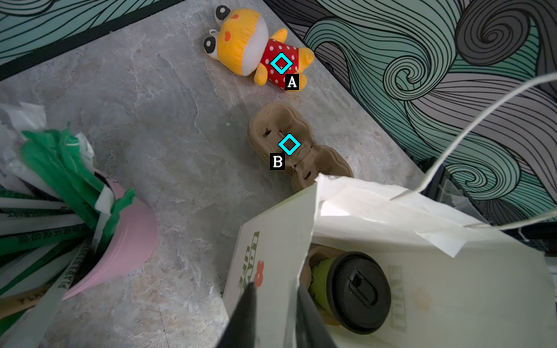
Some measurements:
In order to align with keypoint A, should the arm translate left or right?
right
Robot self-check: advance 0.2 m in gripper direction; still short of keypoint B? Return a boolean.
true
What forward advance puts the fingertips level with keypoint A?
0.388 m
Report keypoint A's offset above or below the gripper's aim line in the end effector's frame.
up by 0.107 m
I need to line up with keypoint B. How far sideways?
right by 0.034 m
